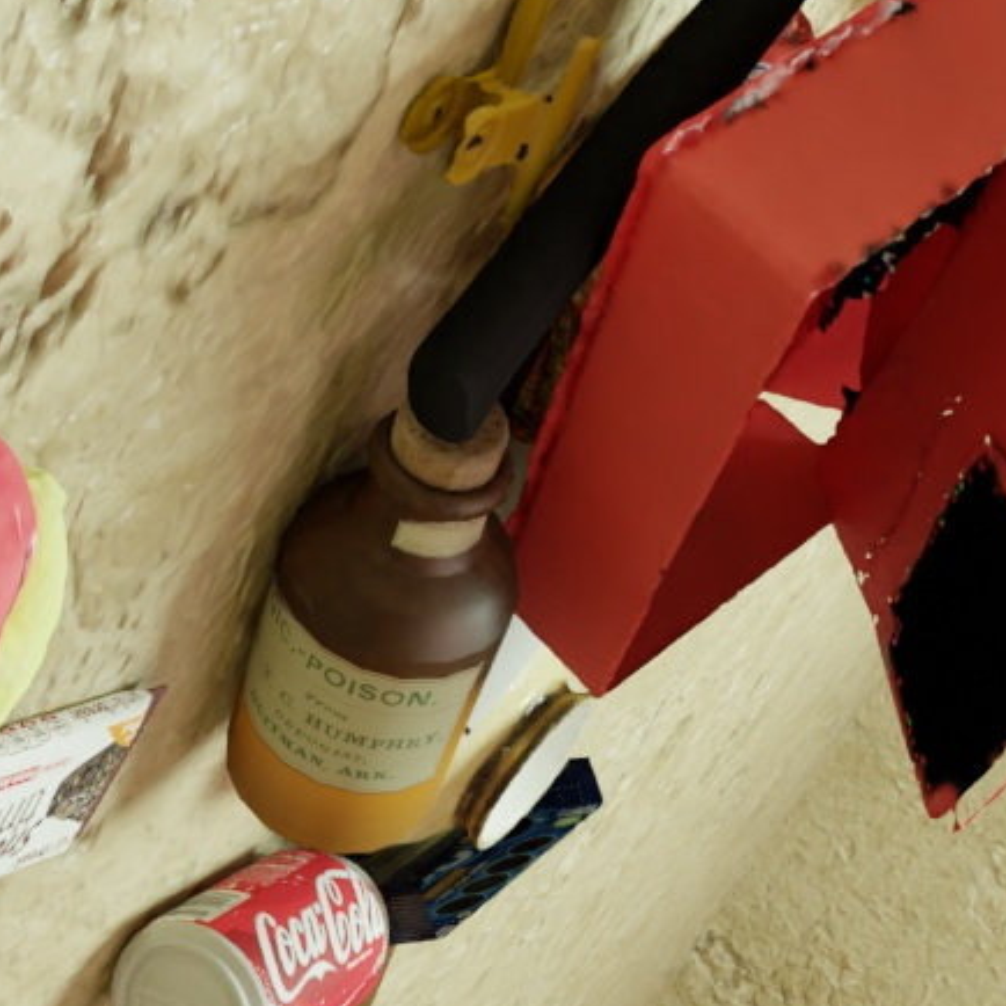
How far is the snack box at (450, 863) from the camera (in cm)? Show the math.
Opposite edges: (385, 904), (602, 802)
Physical span ≈ 9.7 cm
Span in the image = √((602 − 385)² + (904 − 802)²) = 240 px
Focal length ≈ 2130 px
Distance from the camera = focal length × physical span / span in the image = 2130 × 9.7 / 240 = 86.1 cm
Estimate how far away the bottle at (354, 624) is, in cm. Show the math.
Opposite edges: (495, 404), (362, 855)
Physical span ≈ 13.3 cm
Span in the image = √((495 − 362)² + (855 − 404)²) = 470 px
Distance from the camera = focal length × physical span / span in the image = 2130 × 13.3 / 470 = 60.3 cm
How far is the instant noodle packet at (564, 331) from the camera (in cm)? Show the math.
Opposite edges: (799, 9), (515, 431)
Physical span ≈ 15.1 cm
Span in the image = √((799 − 515)² + (431 − 9)²) = 509 px
Distance from the camera = focal length × physical span / span in the image = 2130 × 15.1 / 509 = 63.2 cm
